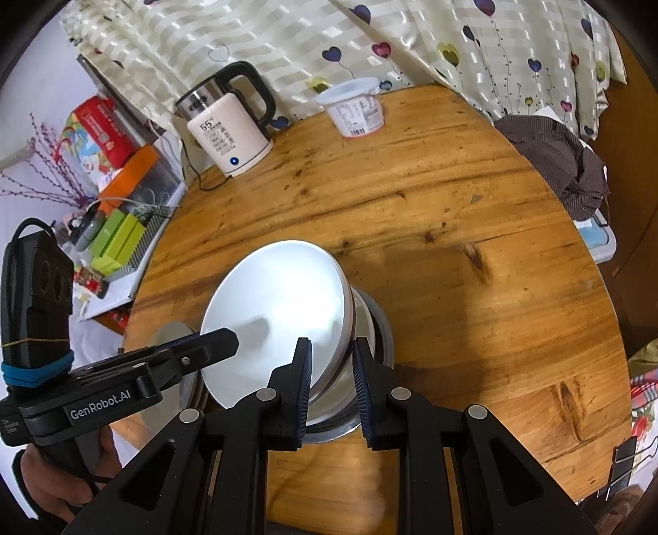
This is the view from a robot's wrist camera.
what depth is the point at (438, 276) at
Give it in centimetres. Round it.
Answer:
21 centimetres
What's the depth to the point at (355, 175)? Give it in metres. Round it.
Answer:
0.34 metres
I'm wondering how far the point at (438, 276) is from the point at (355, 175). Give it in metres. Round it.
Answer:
0.20 metres
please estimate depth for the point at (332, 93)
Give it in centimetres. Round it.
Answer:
35 centimetres
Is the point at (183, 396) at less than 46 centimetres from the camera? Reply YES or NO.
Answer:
YES
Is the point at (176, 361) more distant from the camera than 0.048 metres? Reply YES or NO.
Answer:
YES
